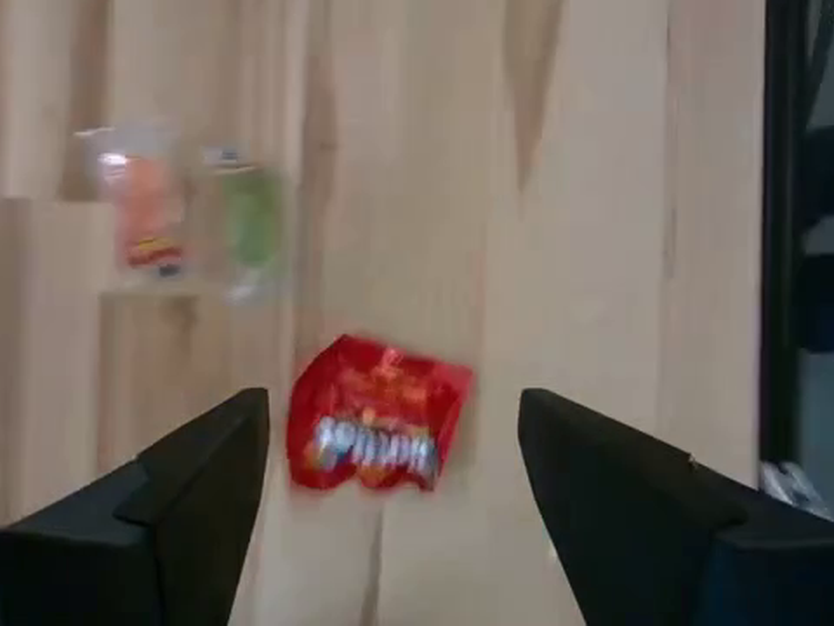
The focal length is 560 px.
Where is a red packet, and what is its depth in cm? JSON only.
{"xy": [374, 418], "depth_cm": 24.6}
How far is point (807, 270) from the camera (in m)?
0.28
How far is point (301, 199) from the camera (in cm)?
25.9
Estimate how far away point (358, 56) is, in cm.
26.2
